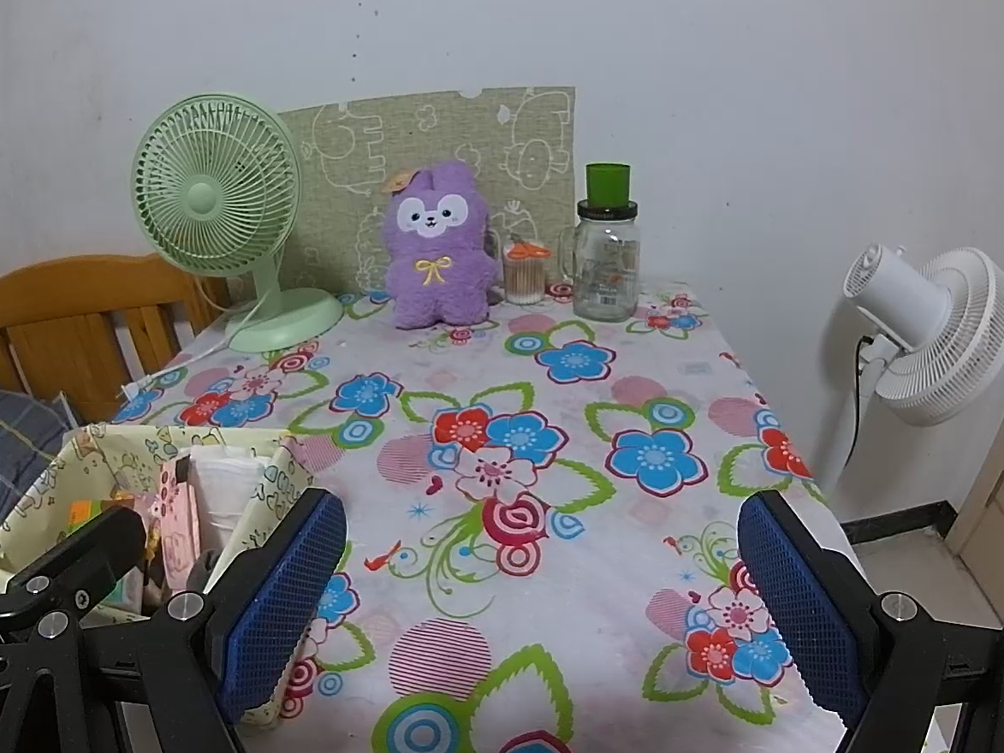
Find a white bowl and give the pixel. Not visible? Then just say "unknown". unknown
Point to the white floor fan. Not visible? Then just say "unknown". 926,322
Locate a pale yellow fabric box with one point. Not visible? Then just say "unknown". 271,479
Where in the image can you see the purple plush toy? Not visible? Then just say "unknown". 438,249
